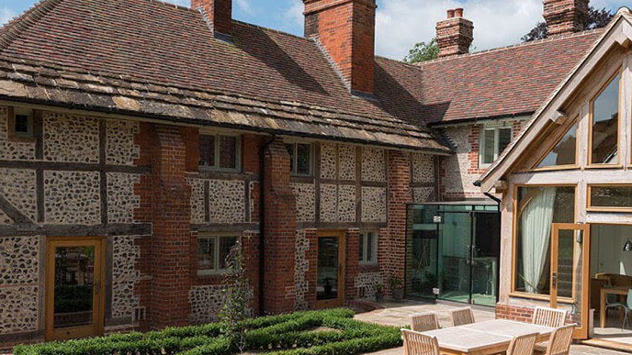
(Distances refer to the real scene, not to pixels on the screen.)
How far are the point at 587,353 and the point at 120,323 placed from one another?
9356 millimetres

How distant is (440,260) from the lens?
18.6m

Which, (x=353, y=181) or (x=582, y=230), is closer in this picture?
(x=582, y=230)

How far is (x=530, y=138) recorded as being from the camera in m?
12.7

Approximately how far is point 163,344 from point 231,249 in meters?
3.92

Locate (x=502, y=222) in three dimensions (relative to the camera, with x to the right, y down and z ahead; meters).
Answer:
(3.91, 0.94, 13.52)

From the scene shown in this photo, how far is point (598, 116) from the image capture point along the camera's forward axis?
12.0 meters

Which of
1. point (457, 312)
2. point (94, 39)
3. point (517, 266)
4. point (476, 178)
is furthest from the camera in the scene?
point (476, 178)

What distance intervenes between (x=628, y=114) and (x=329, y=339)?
689cm

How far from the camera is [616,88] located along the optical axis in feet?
38.7

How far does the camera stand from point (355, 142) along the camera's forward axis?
697 inches

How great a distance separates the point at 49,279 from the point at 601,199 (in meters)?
10.7

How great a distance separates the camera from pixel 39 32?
15.2 m

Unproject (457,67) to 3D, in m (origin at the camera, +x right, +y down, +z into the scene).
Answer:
(5.06, -3.90, 23.43)

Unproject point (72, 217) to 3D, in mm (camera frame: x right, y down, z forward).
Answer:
(-4744, 827, 13899)

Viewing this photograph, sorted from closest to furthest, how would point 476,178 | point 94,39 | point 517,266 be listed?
point 517,266 → point 94,39 → point 476,178

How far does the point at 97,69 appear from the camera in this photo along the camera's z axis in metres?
15.0

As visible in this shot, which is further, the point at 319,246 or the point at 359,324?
the point at 319,246

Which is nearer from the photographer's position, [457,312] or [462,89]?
[457,312]

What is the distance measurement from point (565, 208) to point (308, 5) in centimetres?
1234

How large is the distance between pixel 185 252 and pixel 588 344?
8.47m

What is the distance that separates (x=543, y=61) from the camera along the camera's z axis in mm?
20327

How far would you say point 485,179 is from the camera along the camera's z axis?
44.4 ft
